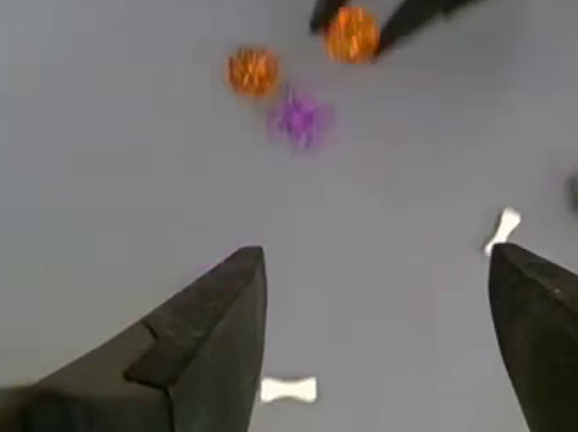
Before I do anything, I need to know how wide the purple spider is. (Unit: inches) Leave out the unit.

1.0

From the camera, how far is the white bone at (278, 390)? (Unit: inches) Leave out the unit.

10.1

